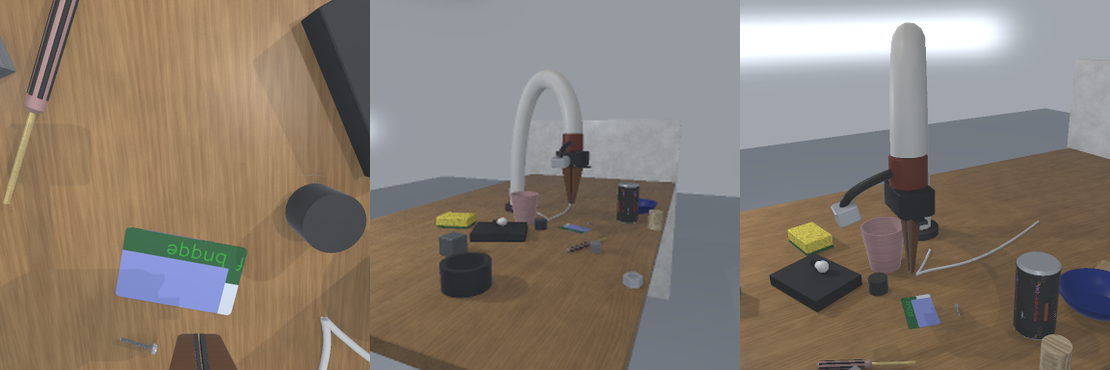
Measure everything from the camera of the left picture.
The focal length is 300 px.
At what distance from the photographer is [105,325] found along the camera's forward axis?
0.22 m

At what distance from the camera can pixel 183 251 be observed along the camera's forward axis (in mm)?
210

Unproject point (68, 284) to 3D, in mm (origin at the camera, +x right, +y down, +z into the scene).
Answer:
(-85, 72, 212)

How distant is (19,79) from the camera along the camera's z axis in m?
0.18

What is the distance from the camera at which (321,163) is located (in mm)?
201

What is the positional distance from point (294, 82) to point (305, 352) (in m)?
0.20

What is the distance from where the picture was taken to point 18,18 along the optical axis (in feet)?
0.57

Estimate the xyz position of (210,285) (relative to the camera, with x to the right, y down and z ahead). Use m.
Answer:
(0.018, 0.072, 0.216)

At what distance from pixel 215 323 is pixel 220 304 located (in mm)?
16

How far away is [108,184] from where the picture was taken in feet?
0.65

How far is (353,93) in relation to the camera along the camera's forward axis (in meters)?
0.17

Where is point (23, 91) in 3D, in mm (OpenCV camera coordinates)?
(-102, -59, 182)

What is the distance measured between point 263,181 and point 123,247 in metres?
0.11

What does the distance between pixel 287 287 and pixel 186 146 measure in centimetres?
12.5

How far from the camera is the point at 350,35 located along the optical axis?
0.533 feet

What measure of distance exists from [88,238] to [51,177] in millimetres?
49

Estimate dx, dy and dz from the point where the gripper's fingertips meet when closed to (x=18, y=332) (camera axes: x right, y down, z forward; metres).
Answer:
(-0.133, 0.043, 0.084)

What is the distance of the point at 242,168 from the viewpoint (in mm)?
200

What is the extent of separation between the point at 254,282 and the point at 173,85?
5.82 inches
